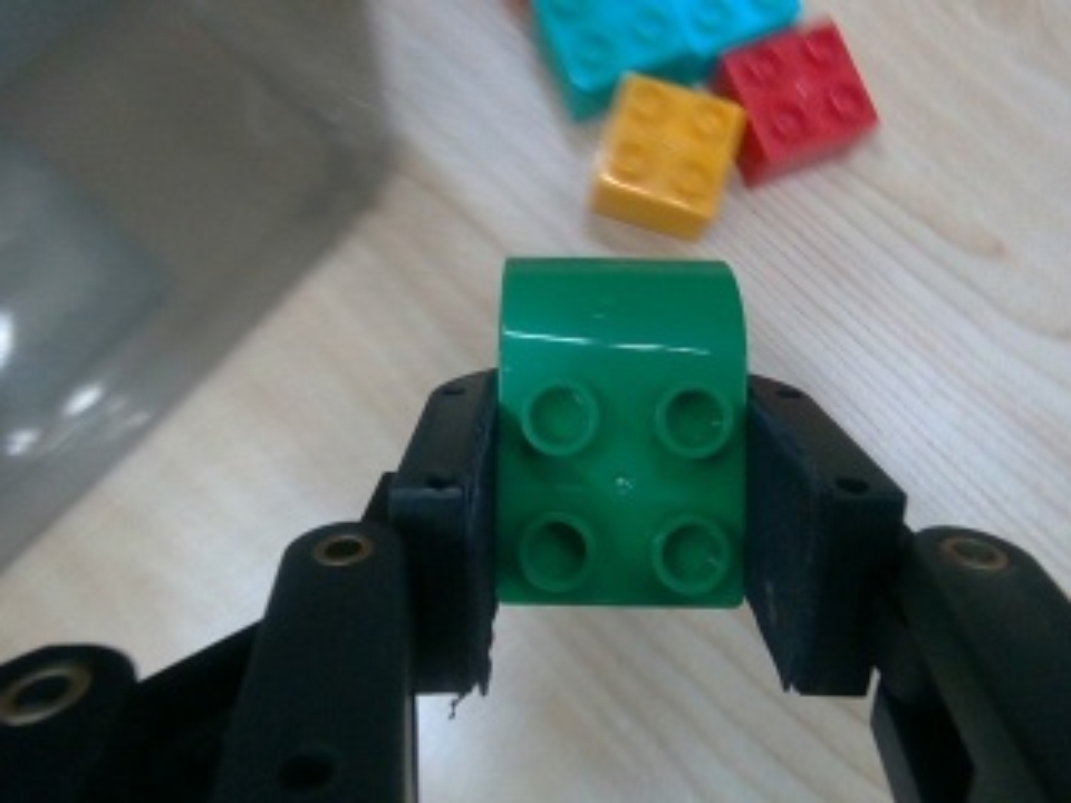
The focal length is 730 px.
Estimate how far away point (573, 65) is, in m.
0.19
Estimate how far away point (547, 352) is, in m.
0.10
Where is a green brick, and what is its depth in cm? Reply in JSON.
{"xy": [620, 453], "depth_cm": 10.1}
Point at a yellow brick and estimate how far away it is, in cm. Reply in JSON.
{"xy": [667, 152], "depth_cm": 18.2}
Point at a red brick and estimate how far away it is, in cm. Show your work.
Location: (801, 95)
Edges: (748, 117), (857, 75)
Size in pixels = √((857 − 748)² + (117 − 75)²) = 117 px
True size ≈ 3.1 cm
Distance = focal length × true size / size in pixels = 730 × 3.1 / 117 = 19.3 cm
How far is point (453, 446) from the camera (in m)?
0.09
